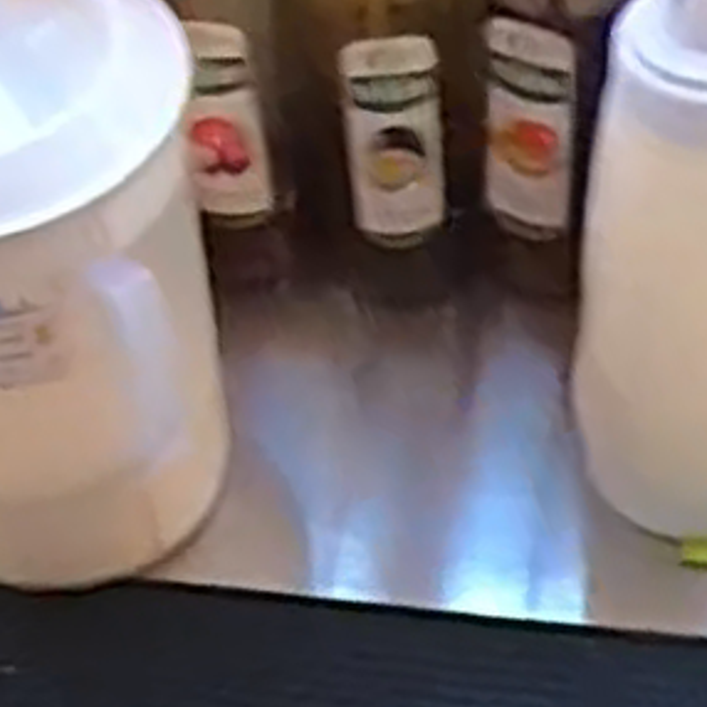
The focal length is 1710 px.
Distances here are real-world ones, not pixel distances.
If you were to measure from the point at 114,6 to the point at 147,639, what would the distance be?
26.2cm

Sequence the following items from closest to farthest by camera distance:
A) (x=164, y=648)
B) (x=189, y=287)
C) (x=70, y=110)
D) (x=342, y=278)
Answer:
1. (x=70, y=110)
2. (x=189, y=287)
3. (x=164, y=648)
4. (x=342, y=278)

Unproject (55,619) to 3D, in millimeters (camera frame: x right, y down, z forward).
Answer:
(-125, 112, 724)

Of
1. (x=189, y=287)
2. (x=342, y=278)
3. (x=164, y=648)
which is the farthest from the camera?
(x=342, y=278)

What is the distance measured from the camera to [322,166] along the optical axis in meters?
0.811

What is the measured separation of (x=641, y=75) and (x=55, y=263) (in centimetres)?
20.2

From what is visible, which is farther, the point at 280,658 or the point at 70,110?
the point at 280,658

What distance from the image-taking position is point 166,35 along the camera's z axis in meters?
0.606

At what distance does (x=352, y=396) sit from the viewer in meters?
0.844

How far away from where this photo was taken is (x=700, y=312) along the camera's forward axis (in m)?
0.634

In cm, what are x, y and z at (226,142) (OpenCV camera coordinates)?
(-5.6, -9.3, 74.9)

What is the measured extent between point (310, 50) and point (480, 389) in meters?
0.187

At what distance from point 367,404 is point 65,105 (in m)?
0.305

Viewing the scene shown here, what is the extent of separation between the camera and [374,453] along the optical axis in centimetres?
85.1

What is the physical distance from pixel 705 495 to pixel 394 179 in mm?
193

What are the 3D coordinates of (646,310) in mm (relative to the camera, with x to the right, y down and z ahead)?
(111, -16, 644)

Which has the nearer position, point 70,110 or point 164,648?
point 70,110

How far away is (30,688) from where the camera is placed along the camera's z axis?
0.707m

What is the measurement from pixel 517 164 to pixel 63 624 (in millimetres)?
278

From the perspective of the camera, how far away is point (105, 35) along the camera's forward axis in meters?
0.601

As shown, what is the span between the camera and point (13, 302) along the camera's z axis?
582 mm

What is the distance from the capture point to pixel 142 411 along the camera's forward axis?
2.082 ft

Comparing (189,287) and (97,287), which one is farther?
(189,287)
